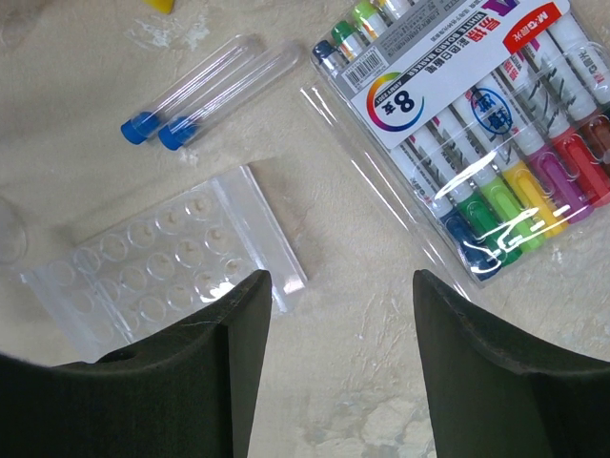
**Is distance camera to pixel (178,343) smaller than 20 cm?
(A) No
(B) Yes**
(B)

**Is distance camera to the well plate near (163,262) smaller than 34 cm?
(A) No
(B) Yes**
(B)

**Is distance camera to pixel (65,316) smaller than 20 cm?
(A) No
(B) Yes**
(A)

